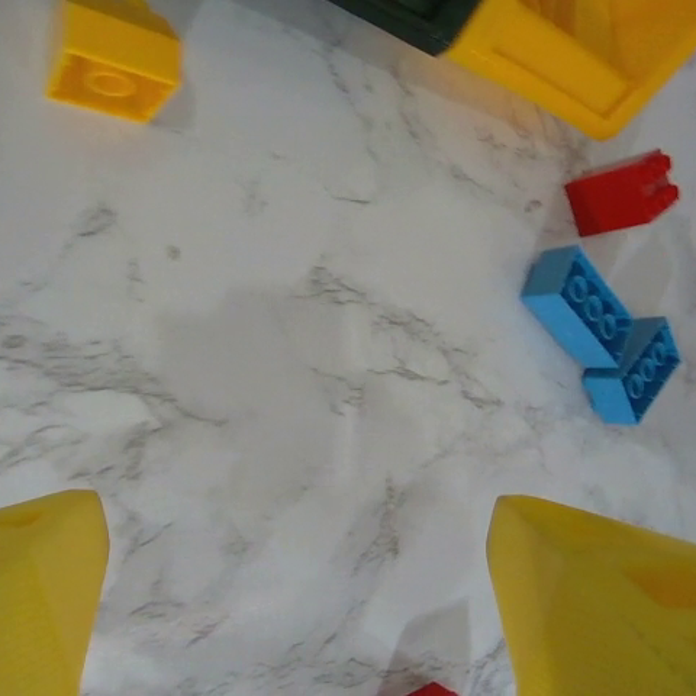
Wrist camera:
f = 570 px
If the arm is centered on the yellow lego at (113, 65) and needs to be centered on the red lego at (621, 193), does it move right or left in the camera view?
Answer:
Right
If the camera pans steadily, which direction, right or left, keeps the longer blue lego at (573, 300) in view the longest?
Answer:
Right
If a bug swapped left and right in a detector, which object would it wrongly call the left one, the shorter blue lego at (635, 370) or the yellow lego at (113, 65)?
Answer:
The shorter blue lego
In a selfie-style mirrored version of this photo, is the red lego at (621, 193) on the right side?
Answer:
No
